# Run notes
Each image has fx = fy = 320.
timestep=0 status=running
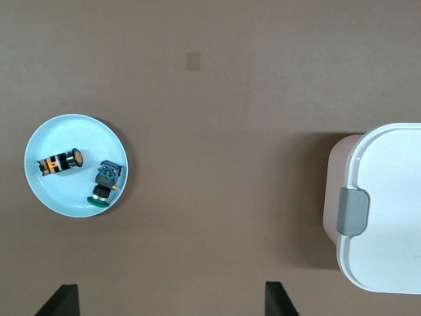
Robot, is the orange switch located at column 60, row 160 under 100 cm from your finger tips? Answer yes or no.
yes
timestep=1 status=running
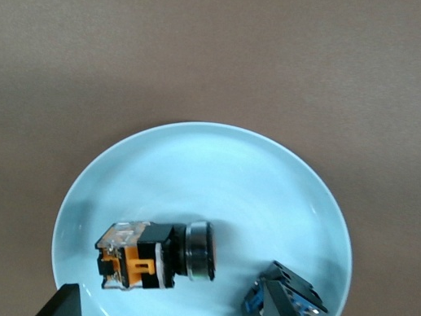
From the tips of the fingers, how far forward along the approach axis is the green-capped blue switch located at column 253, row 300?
3.2 cm in the pointing direction.
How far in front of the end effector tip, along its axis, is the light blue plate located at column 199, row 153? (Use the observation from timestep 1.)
Approximately 3.7 cm.
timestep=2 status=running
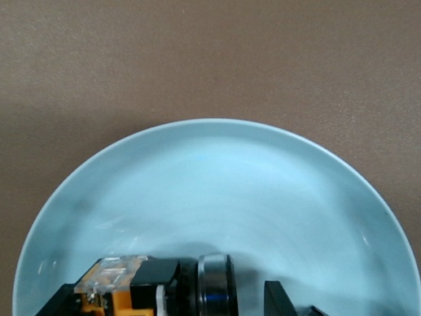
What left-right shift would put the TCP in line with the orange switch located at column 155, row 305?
0.5 cm left, more or less.
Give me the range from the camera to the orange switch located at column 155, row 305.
It's 12.2 cm away.
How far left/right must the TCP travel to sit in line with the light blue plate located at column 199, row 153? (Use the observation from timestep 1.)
My estimate is 1.4 cm right.
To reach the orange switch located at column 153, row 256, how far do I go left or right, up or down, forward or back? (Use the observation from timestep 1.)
To get to the orange switch located at column 153, row 256: 1.2 cm left, 1.4 cm up and 1.1 cm forward.
